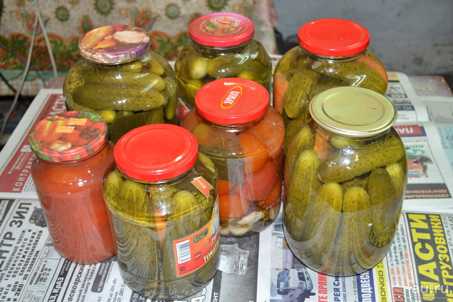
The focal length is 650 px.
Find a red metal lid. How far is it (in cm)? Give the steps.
Position in the image: (156, 152)
Endpoints: (115, 157), (197, 147)
Size in the image = √((197 − 115)² + (157 − 147)²) = 83 px
Physical size ≈ 8.5 cm
Depth = focal length × physical size / size in the image = 650 × 8.5 / 83 = 66.6 cm
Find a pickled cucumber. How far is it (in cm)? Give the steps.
Position in the image: (117, 98)
Endpoints: (72, 95), (164, 99)
Size in the image = √((164 − 72)² + (99 − 95)²) = 92 px
Physical size ≈ 10.9 cm
Depth = focal length × physical size / size in the image = 650 × 10.9 / 92 = 77.0 cm
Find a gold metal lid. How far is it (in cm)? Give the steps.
Position in the image: (352, 111)
Endpoints: (309, 106), (396, 116)
Size in the image = √((396 − 309)² + (116 − 106)²) = 88 px
Physical size ≈ 9.1 cm
Depth = focal length × physical size / size in the image = 650 × 9.1 / 88 = 67.2 cm
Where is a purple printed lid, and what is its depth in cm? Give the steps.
Position in the image: (114, 44)
Endpoints: (79, 47), (148, 40)
Size in the image = √((148 − 79)² + (47 − 40)²) = 69 px
Physical size ≈ 8.3 cm
Depth = focal length × physical size / size in the image = 650 × 8.3 / 69 = 78.2 cm
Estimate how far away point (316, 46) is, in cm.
77.0
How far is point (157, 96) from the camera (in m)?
0.781
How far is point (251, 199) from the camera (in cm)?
77.7
